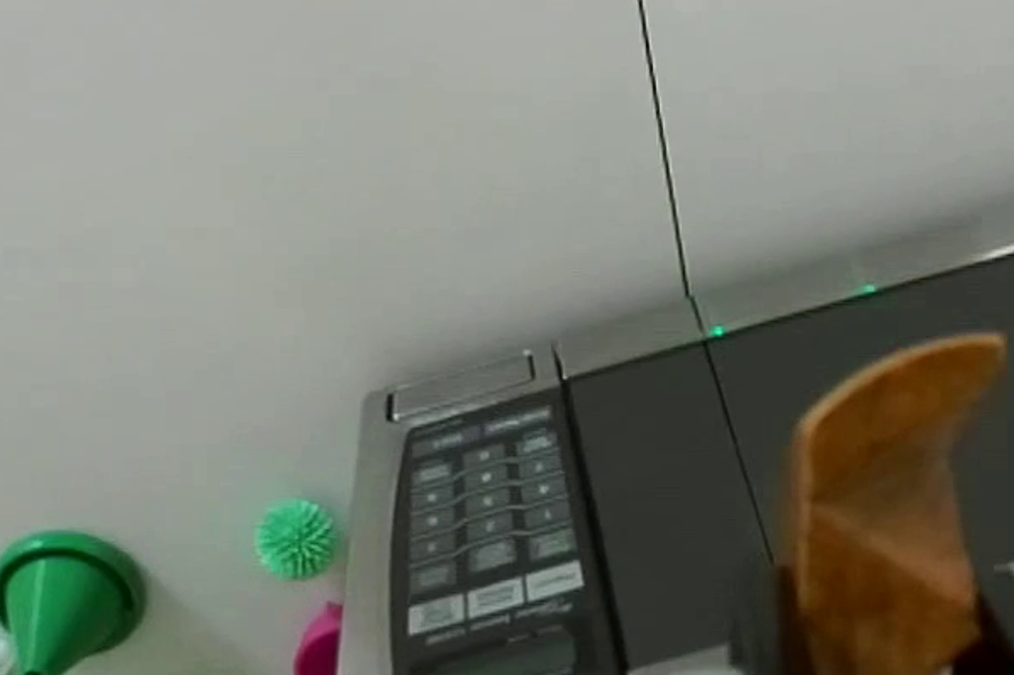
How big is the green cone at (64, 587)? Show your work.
Physical size ≈ 6.1 cm
Edges: (43, 535), (92, 654)
Size in the image = sqrt((92 - 43)^2 + (654 - 535)^2) = 129 px
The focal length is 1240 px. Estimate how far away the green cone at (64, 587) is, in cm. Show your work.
Distance = focal length * physical size / size in the image = 1240 * 6.1 / 129 = 58.6 cm
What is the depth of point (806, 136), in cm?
54.5
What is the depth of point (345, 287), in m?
0.547
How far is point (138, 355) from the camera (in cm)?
54.9
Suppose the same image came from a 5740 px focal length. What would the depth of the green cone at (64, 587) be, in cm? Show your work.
Distance = focal length * physical size / size in the image = 5740 * 6.1 / 129 = 271.4 cm
